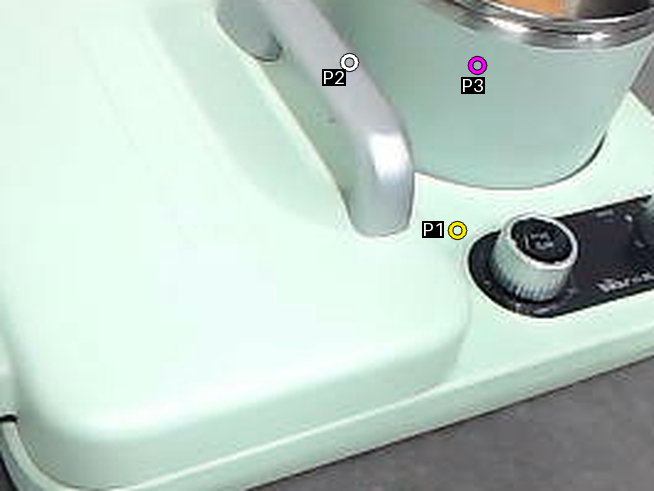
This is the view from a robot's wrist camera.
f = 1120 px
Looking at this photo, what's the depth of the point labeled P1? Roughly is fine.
That's 479 mm.
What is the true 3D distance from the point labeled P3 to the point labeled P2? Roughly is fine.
Best guess: 60 mm.
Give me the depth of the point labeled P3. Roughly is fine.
The depth is 455 mm.
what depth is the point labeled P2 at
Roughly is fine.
427 mm from the camera.
